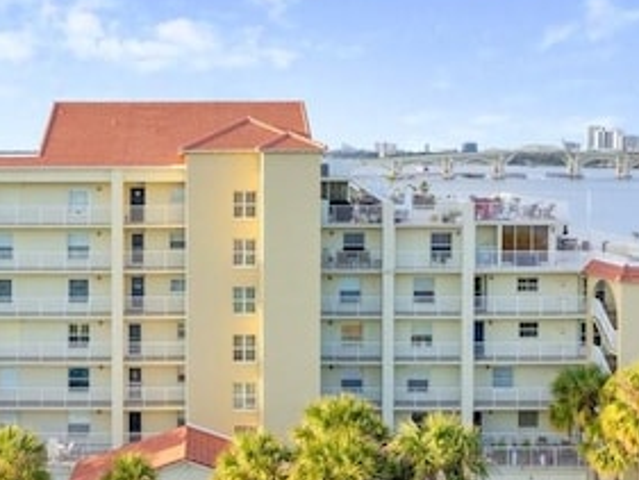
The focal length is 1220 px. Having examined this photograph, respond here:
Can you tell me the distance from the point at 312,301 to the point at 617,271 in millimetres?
11883

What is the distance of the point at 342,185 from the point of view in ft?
167

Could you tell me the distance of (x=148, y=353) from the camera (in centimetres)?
4936

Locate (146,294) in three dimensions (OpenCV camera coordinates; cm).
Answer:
(-707, 223, 4962)

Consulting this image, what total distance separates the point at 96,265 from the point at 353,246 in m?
10.6

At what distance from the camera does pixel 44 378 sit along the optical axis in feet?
163

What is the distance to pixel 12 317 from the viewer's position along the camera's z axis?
48992 millimetres

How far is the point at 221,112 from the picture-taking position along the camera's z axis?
177 ft

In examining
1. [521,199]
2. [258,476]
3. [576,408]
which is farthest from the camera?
[521,199]

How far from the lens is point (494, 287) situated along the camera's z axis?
51.0 meters

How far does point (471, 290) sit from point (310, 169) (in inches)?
338

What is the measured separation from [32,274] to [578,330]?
888 inches

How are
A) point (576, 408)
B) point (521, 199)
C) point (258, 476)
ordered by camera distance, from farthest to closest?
1. point (521, 199)
2. point (576, 408)
3. point (258, 476)

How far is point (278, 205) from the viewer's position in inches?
1855

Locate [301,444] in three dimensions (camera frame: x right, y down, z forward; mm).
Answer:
(-488, 5502, 32786)

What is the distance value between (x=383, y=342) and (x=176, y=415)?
8.97 m

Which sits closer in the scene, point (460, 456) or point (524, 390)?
point (460, 456)

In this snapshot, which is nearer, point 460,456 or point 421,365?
point 460,456

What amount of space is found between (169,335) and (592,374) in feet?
54.7

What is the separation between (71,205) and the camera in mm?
49573

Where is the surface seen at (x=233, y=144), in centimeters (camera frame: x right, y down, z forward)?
(-337, -372, 4770)

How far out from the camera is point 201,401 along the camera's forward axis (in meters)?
48.1
